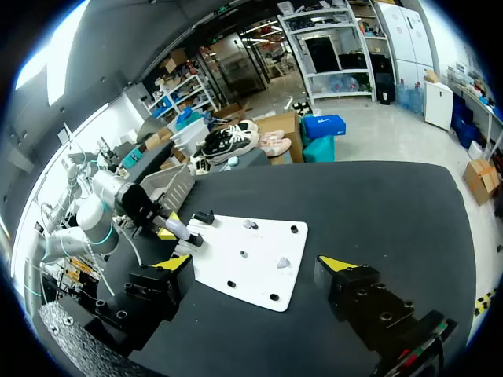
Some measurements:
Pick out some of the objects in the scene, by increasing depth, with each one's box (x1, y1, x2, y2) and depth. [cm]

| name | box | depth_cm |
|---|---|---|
| white rectangular board | [175, 215, 308, 312] | 26.4 |
| gray plastic basket | [140, 164, 195, 212] | 47.0 |
| black sneaker | [202, 130, 259, 165] | 77.6 |
| black sneaker | [205, 120, 259, 145] | 83.6 |
| pink shoe | [260, 139, 292, 157] | 87.9 |
| pink shoe | [261, 130, 285, 141] | 97.4 |
| blue box | [304, 115, 346, 139] | 110.7 |
| cardboard box | [256, 112, 304, 163] | 112.3 |
| teal box | [303, 136, 335, 163] | 112.9 |
| white plastic bin | [171, 119, 209, 157] | 165.2 |
| teal box | [121, 148, 142, 169] | 172.9 |
| cardboard box | [145, 127, 173, 151] | 208.2 |

